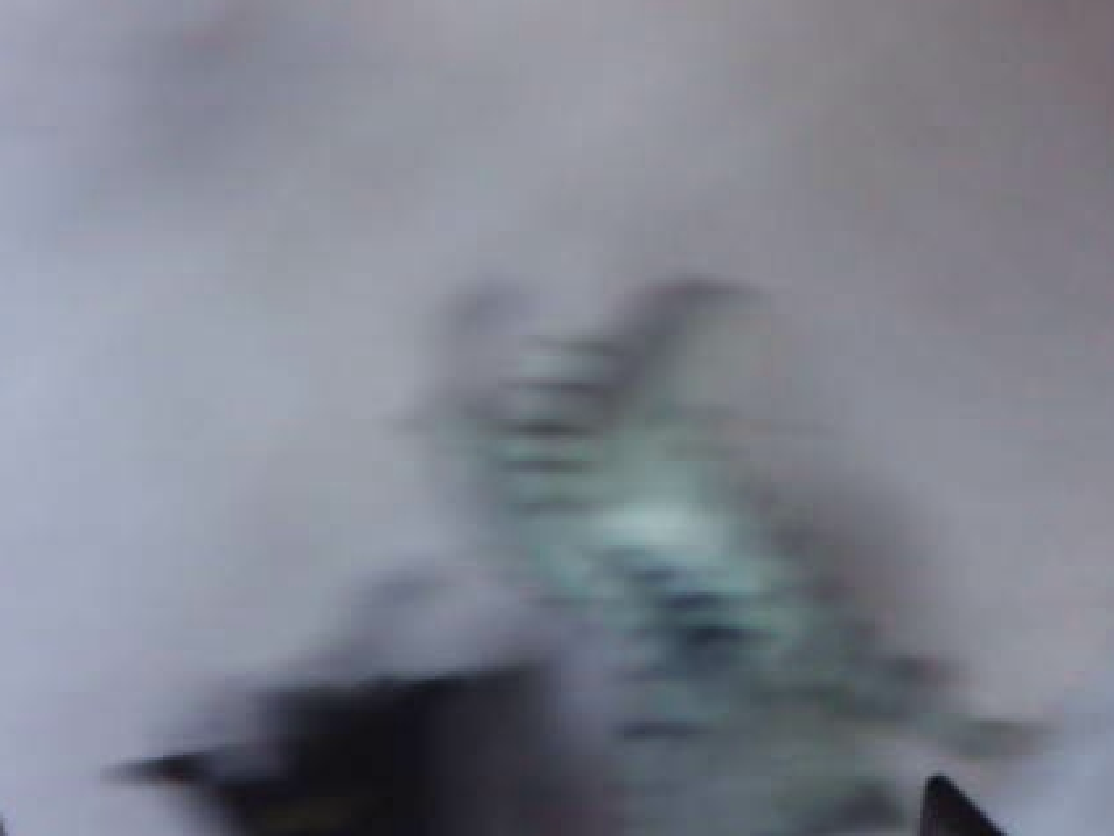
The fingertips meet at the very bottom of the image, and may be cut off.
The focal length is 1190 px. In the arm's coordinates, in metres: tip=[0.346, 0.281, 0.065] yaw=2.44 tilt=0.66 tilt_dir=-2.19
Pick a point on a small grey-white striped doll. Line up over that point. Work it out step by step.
Small grey-white striped doll: at (680, 585)
Spot straight below the gripper: (511, 716)
Offset right in the image ≈ 0.018 m
Offset up in the image ≈ 0.014 m
Image right, in the arm's axes = (cos(yaw), sin(yaw)) = (cos(2.44), sin(2.44)) = (-0.764, 0.645)
Image up, in the arm's axes = (-sin(yaw), cos(yaw)) = (-0.645, -0.764)
Move = offset right · image right + offset up · image up = 0.018 · (-0.764, 0.645) + 0.014 · (-0.645, -0.764) = (-0.023, 0.001) m
Target = tip + move = (0.346, 0.281) + (-0.023, 0.001) = (0.323, 0.282) m
Length of the move = √((-0.023)² + 0.001²) = 0.023 m
Lined up to begin with (within 0.02 m)? 0.023 ≥ 0.02, so no
